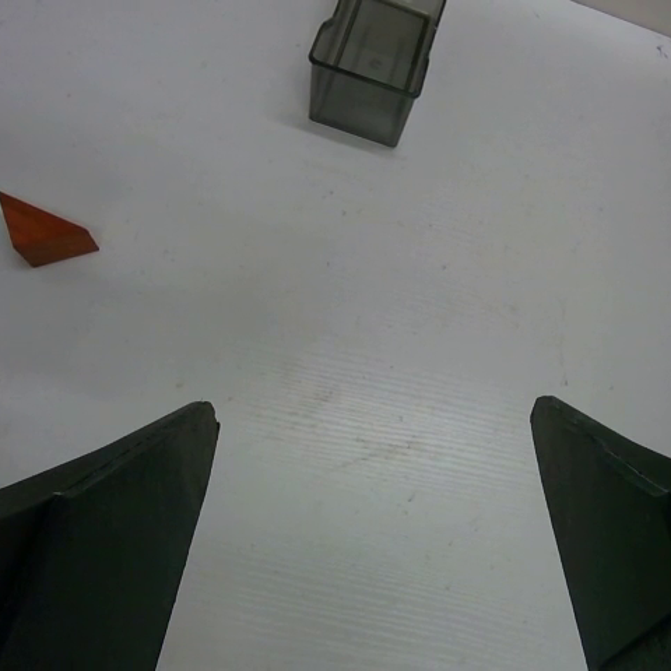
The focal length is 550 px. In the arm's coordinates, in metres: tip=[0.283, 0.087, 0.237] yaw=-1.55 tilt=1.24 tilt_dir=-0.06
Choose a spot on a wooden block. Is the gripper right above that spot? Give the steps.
Wooden block: pixel (46, 238)
Spot straight below the gripper: (316, 490)
Offset right in the picture ~ -0.170 m
Offset up in the picture ~ 0.143 m
Picture right, in the arm's axes = (cos(yaw), sin(yaw)) = (cos(-1.55), sin(-1.55)) = (0.021, -1.000)
Picture up, in the arm's axes = (-sin(yaw), cos(yaw)) = (1.000, 0.021)
Move = offset right * picture right + offset up * picture up = -0.170 * (0.021, -1.000) + 0.143 * (1.000, 0.021) = (0.139, 0.173) m
Target = tip + move = (0.283, 0.087) + (0.139, 0.173) = (0.422, 0.260) m
Distance to move = sqrt(0.139**2 + 0.173**2) = 0.222 m
Lined up (within 0.02 m)? 0.222 >= 0.02, so no
